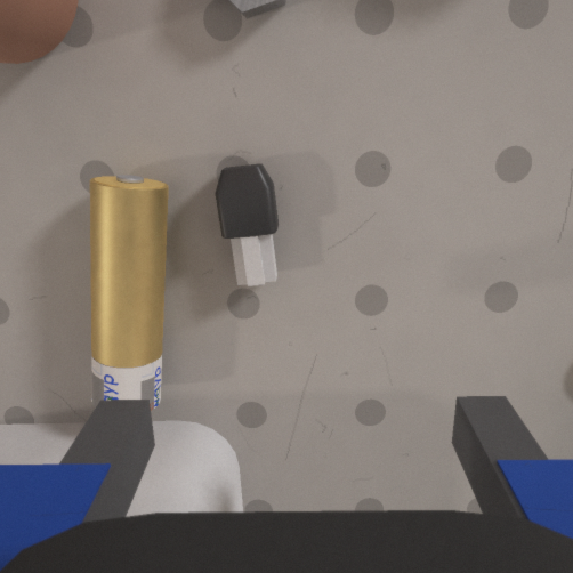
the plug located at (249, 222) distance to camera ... 149 millimeters
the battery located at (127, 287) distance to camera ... 148 millimeters
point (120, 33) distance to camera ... 147 millimeters
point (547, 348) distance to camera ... 171 millimeters
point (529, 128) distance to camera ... 150 millimeters
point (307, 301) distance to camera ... 169 millimeters
